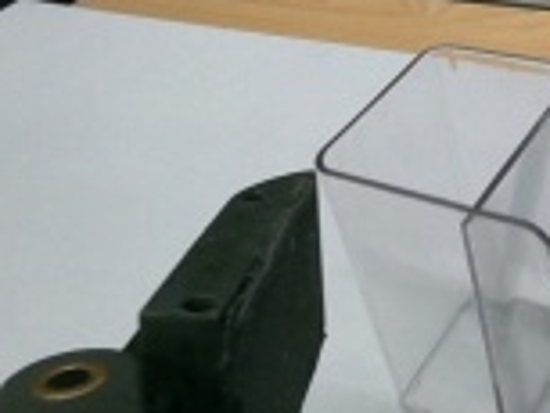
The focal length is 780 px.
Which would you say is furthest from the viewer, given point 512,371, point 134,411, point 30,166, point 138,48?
point 138,48

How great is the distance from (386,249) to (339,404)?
85mm

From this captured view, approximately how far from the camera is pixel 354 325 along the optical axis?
0.285 metres

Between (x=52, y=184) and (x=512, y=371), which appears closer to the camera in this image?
(x=512, y=371)

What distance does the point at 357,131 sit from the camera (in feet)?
0.656

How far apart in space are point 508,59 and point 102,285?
0.672 feet

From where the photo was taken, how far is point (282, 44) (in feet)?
1.538

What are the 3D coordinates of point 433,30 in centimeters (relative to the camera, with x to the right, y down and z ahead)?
(9.7, -10.9, 47.1)

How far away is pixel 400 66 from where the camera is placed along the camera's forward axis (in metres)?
0.412

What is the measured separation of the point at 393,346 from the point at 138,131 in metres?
0.244

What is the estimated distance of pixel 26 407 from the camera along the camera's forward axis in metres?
0.068

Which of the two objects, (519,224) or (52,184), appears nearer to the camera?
(519,224)

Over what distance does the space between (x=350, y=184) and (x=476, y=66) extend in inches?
2.26

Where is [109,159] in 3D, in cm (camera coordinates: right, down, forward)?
(-7.9, -2.4, 42.2)

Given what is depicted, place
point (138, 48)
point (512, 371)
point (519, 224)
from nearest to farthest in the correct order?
1. point (519, 224)
2. point (512, 371)
3. point (138, 48)

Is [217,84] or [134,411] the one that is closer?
[134,411]

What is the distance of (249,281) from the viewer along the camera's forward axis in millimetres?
78

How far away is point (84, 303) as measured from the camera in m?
0.341

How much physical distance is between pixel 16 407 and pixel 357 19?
1.538ft

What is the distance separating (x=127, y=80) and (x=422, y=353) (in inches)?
12.41

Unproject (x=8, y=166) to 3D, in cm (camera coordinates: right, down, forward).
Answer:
(-13.2, -2.1, 44.3)

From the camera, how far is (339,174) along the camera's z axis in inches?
7.32

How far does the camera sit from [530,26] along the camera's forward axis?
0.444m
